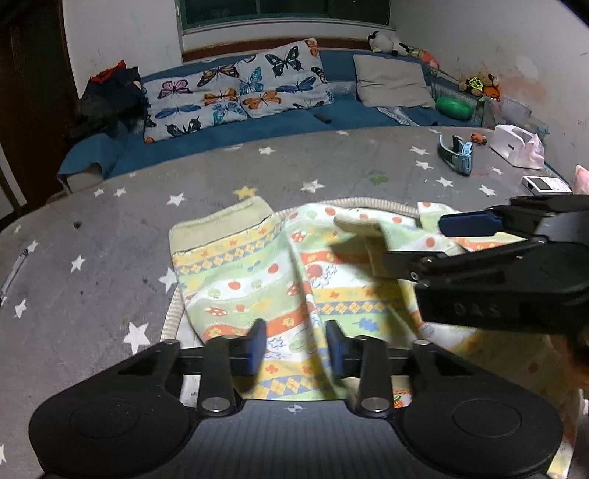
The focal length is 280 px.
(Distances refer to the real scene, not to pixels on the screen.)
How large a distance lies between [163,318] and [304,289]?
0.108 metres

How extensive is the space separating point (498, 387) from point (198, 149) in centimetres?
124.4

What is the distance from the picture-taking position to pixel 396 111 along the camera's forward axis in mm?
1443

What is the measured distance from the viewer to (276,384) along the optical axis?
0.147m

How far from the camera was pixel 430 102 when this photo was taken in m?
1.539

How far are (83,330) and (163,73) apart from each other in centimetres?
168.3

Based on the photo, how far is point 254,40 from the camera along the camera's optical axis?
60.19 inches

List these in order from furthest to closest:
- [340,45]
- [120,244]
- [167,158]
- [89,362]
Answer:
[340,45]
[167,158]
[120,244]
[89,362]

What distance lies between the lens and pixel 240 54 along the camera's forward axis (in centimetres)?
135.4

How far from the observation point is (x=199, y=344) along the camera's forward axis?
17.0cm

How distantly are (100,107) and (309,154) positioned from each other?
3.866 ft

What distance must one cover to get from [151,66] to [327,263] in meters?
1.837

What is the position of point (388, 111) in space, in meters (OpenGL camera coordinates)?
(0.566, 0.901, -1.440)

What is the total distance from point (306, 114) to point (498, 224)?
1450mm

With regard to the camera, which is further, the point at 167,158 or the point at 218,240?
the point at 167,158

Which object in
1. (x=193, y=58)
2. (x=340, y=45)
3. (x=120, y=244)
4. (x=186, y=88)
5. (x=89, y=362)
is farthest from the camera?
(x=340, y=45)

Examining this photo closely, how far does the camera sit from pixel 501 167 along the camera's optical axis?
0.356 meters

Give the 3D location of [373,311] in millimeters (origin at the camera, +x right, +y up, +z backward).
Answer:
(54, -38, -187)

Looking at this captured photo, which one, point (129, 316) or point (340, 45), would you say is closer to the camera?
point (129, 316)

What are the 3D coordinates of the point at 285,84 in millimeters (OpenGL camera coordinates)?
(-64, 1030, -1389)

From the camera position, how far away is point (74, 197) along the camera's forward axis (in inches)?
12.44

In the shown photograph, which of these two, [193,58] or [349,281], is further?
[193,58]

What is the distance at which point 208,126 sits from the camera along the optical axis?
4.119ft
